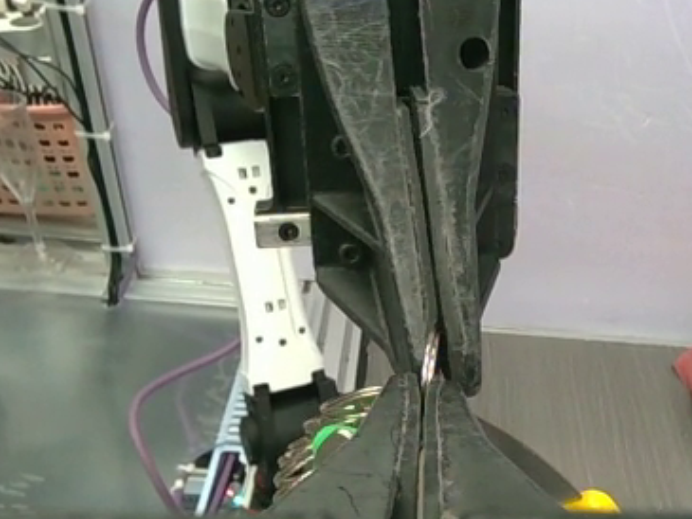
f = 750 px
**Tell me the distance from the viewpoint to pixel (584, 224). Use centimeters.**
84.4 cm

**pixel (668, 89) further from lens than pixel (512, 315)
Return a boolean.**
false

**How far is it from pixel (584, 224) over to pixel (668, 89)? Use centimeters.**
17.7 cm

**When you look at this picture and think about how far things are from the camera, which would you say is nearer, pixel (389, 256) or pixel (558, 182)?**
pixel (389, 256)

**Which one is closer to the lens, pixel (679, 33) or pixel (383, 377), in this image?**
pixel (679, 33)

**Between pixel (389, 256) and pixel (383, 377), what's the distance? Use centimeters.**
66.8 cm

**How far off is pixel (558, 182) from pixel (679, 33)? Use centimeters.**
19.7 cm

